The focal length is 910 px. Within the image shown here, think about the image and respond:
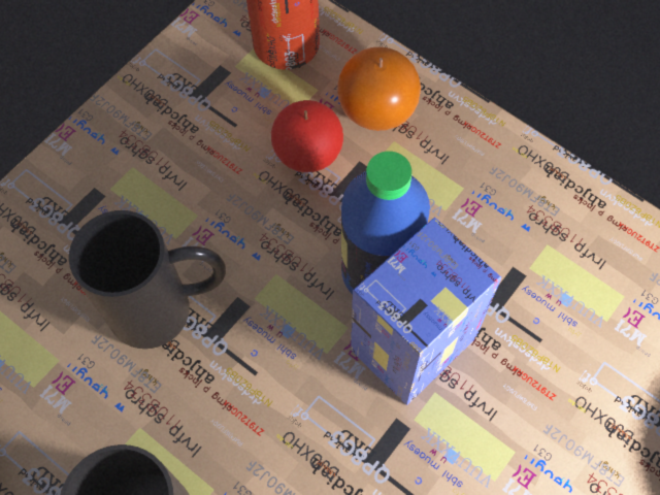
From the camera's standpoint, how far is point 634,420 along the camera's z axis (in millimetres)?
700

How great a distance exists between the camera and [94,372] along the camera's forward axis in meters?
0.721

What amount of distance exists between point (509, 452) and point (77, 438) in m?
0.330

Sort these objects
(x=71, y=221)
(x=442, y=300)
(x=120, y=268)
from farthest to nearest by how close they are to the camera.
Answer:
(x=71, y=221) > (x=120, y=268) > (x=442, y=300)

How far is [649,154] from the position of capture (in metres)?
1.880

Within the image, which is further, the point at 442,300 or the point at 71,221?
the point at 71,221

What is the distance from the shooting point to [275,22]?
0.769 metres

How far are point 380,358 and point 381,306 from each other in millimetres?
83

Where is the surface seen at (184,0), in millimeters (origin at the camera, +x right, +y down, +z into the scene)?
(-327, -553, 2053)

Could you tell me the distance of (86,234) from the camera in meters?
0.650

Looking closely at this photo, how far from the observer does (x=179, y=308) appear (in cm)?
70.8

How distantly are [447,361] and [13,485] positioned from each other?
337 millimetres

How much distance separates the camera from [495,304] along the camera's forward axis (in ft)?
2.429

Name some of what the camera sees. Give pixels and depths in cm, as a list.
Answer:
- bottle (380, 215): 61.9 cm
- box (421, 309): 60.0 cm
- mug (125, 264): 72.3 cm

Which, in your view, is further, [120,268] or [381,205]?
[120,268]

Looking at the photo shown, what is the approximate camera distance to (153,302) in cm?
65.6

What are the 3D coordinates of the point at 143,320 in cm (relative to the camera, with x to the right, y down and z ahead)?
(-13.6, 5.3, 67.3)

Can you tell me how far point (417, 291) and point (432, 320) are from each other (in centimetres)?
2.3
